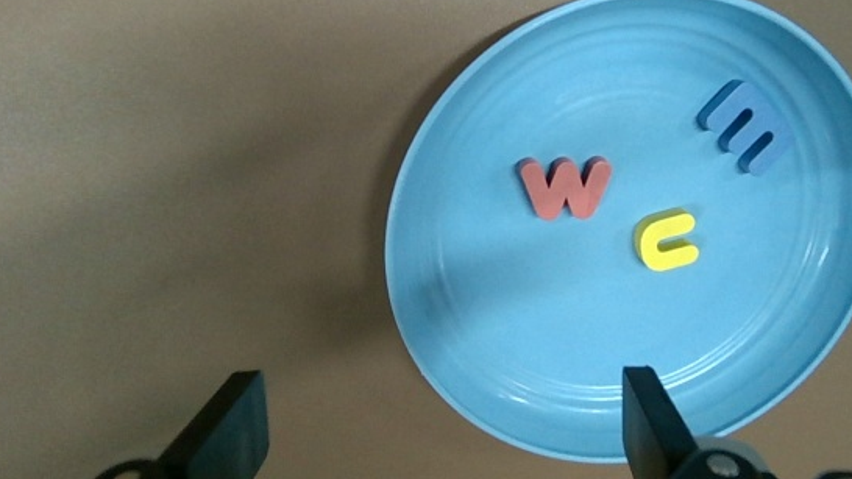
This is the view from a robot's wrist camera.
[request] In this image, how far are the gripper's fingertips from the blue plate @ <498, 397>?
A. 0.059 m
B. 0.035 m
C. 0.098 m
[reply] C. 0.098 m
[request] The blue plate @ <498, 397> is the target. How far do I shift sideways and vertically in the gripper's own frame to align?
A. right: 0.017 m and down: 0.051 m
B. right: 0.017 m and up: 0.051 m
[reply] A. right: 0.017 m and down: 0.051 m
